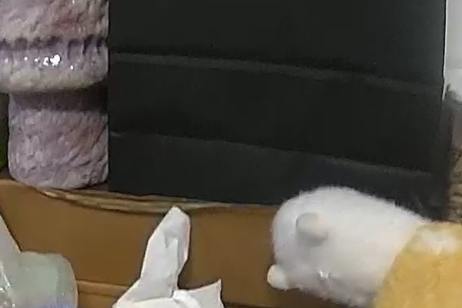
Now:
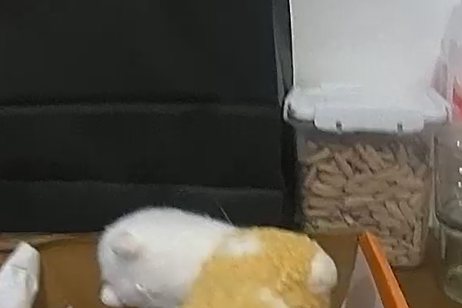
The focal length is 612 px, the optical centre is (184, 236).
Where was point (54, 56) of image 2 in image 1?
[201, 6]
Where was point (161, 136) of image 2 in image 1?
[312, 103]
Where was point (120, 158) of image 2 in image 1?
[264, 121]
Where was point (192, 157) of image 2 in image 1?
[342, 129]
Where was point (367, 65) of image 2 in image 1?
out of view
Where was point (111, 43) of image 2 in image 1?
out of view
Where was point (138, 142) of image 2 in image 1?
[286, 107]
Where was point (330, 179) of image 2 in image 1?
out of view
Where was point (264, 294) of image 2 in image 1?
out of view
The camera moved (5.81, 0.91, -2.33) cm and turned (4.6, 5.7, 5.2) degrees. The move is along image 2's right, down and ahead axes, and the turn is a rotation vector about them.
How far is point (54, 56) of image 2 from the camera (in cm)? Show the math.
Same point in image 1: (201, 6)
Lens distortion: too large to triangulate
Depth by eye ≈ 46.0 cm
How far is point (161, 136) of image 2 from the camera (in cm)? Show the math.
Same point in image 1: (312, 103)
Lens distortion: too large to triangulate
Depth by eye ≈ 45.7 cm
